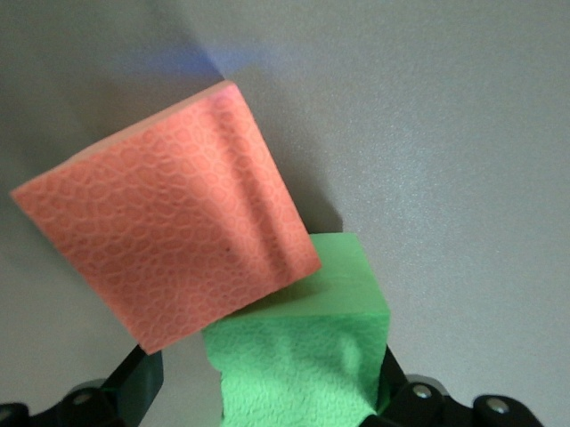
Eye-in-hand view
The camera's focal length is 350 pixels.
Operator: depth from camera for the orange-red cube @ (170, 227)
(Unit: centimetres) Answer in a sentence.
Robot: The distance from the camera to the orange-red cube @ (170, 227) is 9.3 cm.
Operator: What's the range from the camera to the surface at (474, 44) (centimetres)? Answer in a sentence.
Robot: Judging by eye, the surface at (474, 44) is 14.1 cm from the camera.
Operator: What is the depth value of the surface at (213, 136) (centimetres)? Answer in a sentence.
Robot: In camera coordinates, the surface at (213, 136) has a depth of 8.6 cm.
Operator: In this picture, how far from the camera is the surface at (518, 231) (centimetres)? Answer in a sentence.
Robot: The depth of the surface at (518, 231) is 17.7 cm.
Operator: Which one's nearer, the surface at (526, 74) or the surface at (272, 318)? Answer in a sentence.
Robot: Of the surface at (526, 74) and the surface at (272, 318), the lower depth value goes to the surface at (272, 318).
